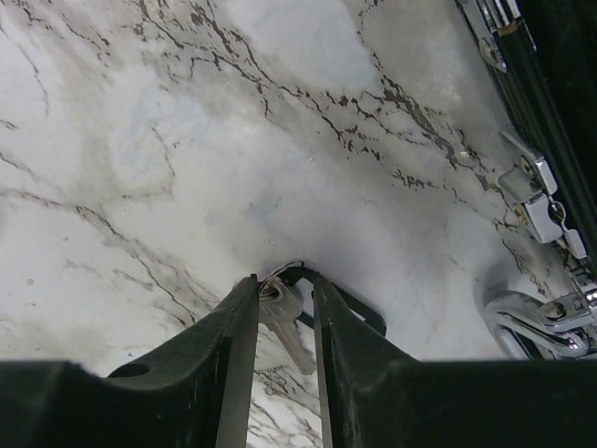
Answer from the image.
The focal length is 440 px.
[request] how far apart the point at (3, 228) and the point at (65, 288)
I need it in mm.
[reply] Roughly 31 millimetres.
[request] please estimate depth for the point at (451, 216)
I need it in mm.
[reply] Roughly 136 millimetres from the viewpoint.
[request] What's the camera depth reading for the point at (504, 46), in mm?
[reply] Roughly 77 millimetres.
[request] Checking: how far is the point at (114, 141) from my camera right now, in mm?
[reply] 135 millimetres, roughly.
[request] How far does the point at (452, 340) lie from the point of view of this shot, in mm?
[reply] Somewhere near 163 millimetres.
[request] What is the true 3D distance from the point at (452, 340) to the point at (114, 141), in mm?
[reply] I'd say 137 millimetres.
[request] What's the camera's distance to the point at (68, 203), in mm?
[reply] About 149 millimetres from the camera.
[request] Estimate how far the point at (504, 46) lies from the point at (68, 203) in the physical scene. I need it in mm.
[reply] I get 139 millimetres.
